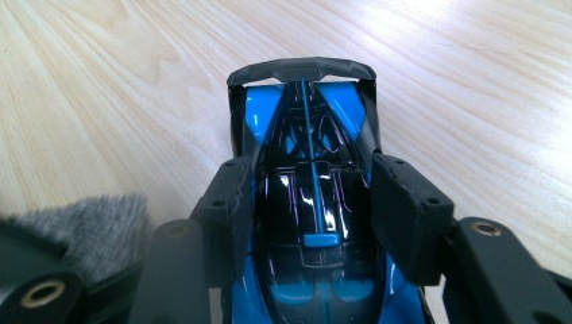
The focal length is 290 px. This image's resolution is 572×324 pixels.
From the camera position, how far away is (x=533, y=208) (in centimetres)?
13.1

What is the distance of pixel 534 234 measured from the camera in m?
0.125

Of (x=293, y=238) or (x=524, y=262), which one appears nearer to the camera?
(x=524, y=262)

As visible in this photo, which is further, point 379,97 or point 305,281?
point 379,97

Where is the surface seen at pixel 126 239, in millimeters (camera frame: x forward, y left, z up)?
(109, 60, -29)

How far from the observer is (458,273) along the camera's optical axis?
0.061m

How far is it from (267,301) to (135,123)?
0.422 feet

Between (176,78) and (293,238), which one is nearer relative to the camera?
(293,238)

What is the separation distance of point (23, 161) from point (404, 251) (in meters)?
0.194

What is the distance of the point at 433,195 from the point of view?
0.228 ft

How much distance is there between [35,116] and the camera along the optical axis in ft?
0.576

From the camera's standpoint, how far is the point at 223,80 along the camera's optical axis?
184 millimetres

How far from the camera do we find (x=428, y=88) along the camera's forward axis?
0.172 metres

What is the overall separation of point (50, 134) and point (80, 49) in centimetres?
7.7

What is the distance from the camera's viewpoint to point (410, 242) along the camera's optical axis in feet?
0.230

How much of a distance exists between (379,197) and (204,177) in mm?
93

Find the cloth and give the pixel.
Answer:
(95,226)

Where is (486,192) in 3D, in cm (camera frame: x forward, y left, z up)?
(13.6, -9.4, -1.4)
